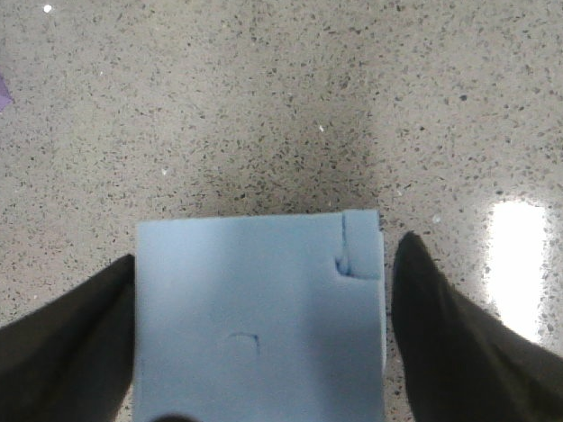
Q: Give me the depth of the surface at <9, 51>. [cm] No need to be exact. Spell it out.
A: twenty-nine centimetres
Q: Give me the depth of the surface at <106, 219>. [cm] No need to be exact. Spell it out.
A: twenty-six centimetres
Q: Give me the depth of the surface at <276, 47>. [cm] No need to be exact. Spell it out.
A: twenty-four centimetres
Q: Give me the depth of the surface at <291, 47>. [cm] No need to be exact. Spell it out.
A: twenty-three centimetres
